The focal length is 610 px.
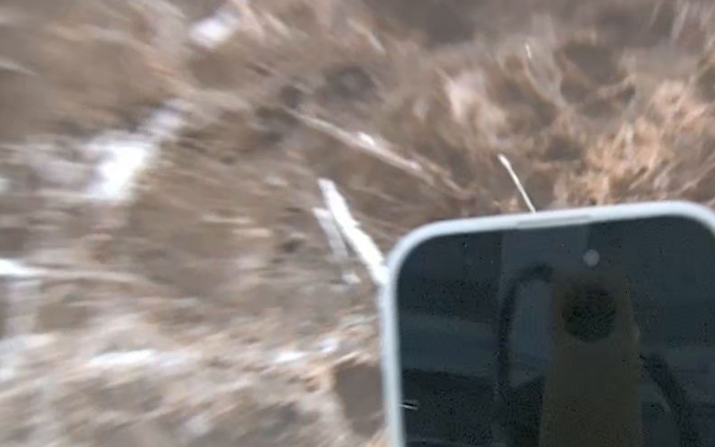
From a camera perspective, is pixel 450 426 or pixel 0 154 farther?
pixel 0 154

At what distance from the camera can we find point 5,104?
18.2cm

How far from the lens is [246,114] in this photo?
158 millimetres

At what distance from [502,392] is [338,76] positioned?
3.03 inches

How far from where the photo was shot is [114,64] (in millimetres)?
172

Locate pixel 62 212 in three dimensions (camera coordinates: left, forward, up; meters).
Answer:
(0.067, 0.173, 0.000)

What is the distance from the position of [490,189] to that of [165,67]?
8.3 cm

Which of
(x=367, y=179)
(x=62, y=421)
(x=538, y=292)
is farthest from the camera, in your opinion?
(x=62, y=421)

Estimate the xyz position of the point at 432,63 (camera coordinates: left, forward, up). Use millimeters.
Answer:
(-18, 144, 33)

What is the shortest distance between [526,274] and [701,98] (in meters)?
0.052

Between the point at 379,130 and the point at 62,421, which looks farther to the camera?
the point at 62,421

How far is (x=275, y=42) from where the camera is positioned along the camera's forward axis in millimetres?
158

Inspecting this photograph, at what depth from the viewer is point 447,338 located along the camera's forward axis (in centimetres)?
13.0

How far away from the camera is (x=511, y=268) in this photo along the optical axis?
0.126 m

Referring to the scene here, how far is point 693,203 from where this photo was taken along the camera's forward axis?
0.359ft

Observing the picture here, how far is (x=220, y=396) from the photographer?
0.153 metres

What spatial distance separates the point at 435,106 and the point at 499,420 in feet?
0.221

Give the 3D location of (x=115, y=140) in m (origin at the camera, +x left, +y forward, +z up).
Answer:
(0.054, 0.170, 0.016)

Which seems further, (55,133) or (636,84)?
(55,133)

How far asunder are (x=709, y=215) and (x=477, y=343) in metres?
0.054

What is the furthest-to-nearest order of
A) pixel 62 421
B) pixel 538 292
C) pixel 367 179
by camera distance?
pixel 62 421 → pixel 367 179 → pixel 538 292

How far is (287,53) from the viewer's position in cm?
15.7

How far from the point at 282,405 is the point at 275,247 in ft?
0.113
